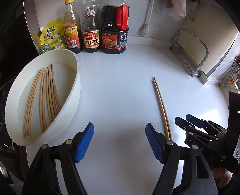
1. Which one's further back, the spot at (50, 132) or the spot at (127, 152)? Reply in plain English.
Given the spot at (50, 132) and the spot at (127, 152), the farther one from the lens is the spot at (127, 152).
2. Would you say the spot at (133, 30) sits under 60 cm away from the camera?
yes
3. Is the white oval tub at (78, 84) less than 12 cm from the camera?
no
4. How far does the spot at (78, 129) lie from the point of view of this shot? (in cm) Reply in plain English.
In camera coordinates, the spot at (78, 129) has a depth of 18.9 cm.
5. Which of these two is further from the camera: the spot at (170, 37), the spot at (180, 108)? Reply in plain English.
Out of the spot at (170, 37) and the spot at (180, 108), the one further from the camera is the spot at (170, 37).
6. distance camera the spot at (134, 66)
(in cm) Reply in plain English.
The distance between the camera and the spot at (134, 66) comes out to 30.0 cm.
